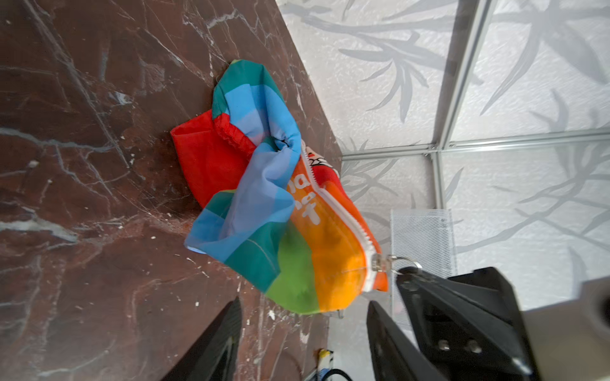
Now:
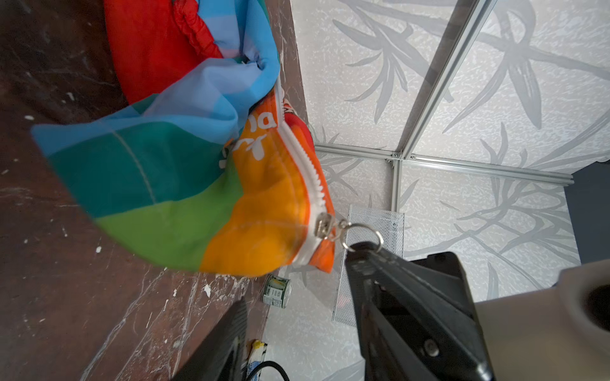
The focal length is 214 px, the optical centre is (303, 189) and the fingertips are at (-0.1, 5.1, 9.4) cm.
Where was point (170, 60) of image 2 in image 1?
[218, 161]
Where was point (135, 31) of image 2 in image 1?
[195, 157]
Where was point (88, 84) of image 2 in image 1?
[176, 202]
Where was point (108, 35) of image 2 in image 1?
[181, 167]
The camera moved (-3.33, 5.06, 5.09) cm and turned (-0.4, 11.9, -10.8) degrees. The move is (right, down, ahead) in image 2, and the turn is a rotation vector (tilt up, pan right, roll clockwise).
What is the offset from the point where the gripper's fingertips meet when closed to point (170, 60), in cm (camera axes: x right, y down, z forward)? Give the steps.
Same point in image 1: (218, 161)
Lens distortion: small, but non-square pixels can throw off triangulation
Estimated depth ≈ 19.8 cm
Right of the camera ≈ -12.3 cm
Down from the camera ≈ -11.2 cm
Offset = (right, down, depth) - fingertips = (-12.3, -11.2, 19.8) - (-0.1, 5.1, 9.4) = (-12.2, -16.3, 10.4) cm
Would closing now pinch that exact spot? no
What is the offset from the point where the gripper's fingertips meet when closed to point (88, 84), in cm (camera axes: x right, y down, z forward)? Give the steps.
Same point in image 1: (176, 202)
Lens distortion: small, but non-square pixels can throw off triangulation
Estimated depth ≈ 15.1 cm
Right of the camera ≈ -15.2 cm
Down from the camera ≈ -6.9 cm
Offset = (right, down, depth) - fingertips = (-15.2, -6.9, 15.1) - (-0.1, 5.1, 9.4) = (-15.1, -12.0, 5.7) cm
Would closing now pinch that exact spot? no
